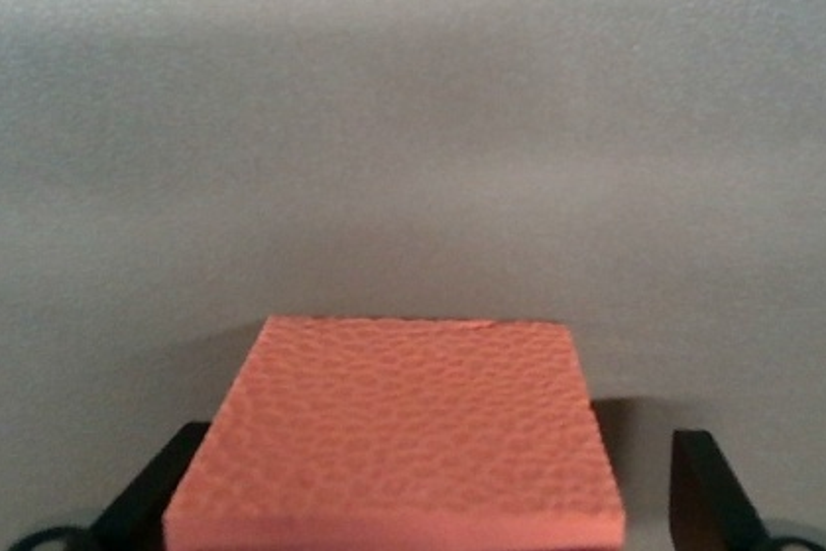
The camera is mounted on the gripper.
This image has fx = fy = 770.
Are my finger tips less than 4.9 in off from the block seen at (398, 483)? yep
